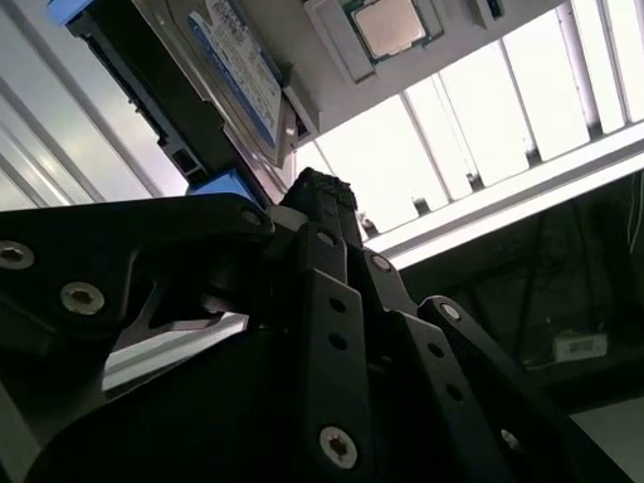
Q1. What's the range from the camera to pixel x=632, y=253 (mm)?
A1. The distance from the camera to pixel x=632, y=253 is 1373 millimeters.

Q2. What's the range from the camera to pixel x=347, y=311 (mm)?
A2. The distance from the camera to pixel x=347, y=311 is 94 millimeters.

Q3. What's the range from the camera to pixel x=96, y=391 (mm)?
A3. The distance from the camera to pixel x=96, y=391 is 71 millimeters.

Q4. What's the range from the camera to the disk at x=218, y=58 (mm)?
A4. The distance from the camera to the disk at x=218, y=58 is 188 millimeters.

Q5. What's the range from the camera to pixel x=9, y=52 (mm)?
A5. The distance from the camera to pixel x=9, y=52 is 290 millimeters.

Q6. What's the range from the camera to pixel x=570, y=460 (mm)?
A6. The distance from the camera to pixel x=570, y=460 is 85 millimeters.

